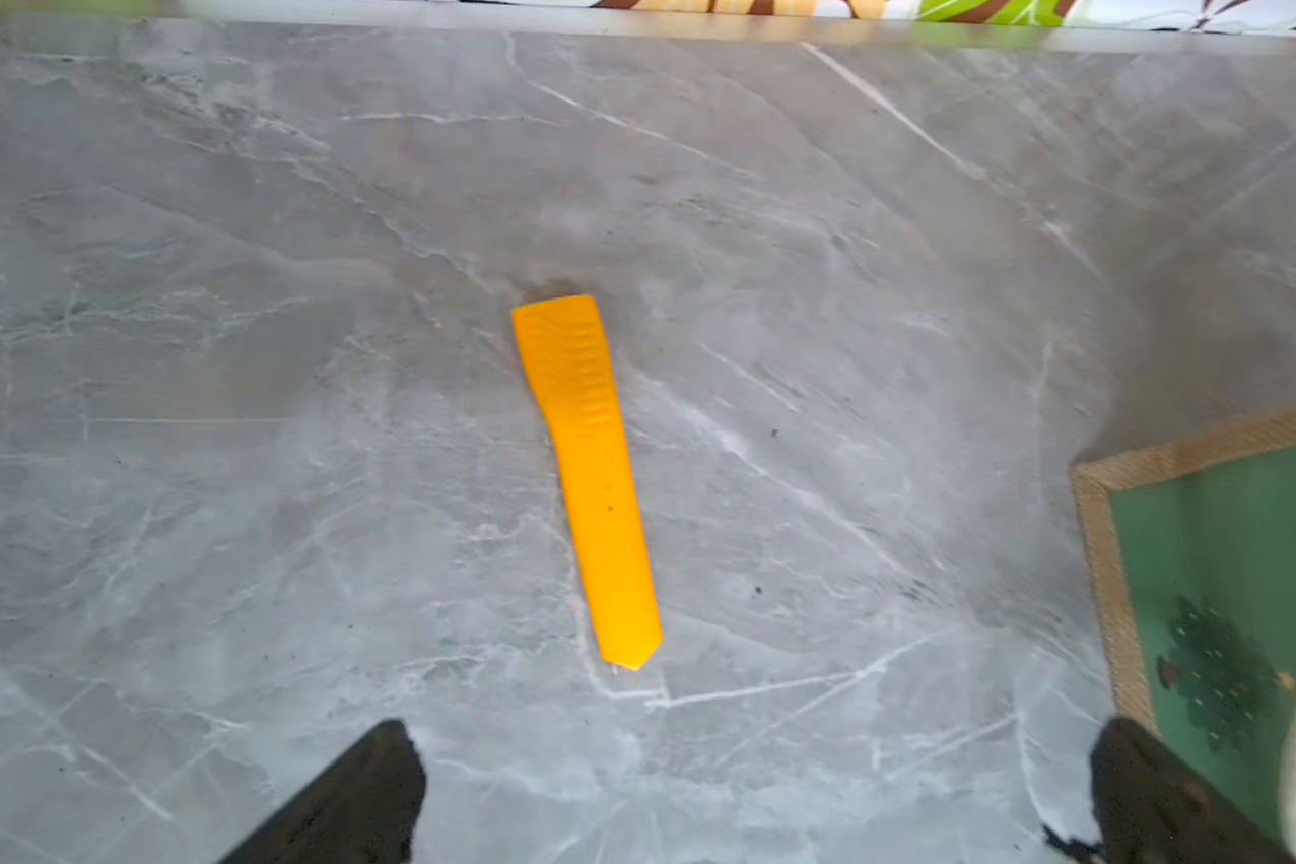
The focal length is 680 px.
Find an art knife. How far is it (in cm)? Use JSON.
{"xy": [591, 481], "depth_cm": 26.3}
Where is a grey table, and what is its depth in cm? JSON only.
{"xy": [149, 324], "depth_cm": 25.8}
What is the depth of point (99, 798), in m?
0.21
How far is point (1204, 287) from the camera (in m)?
0.39
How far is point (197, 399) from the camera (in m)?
0.25
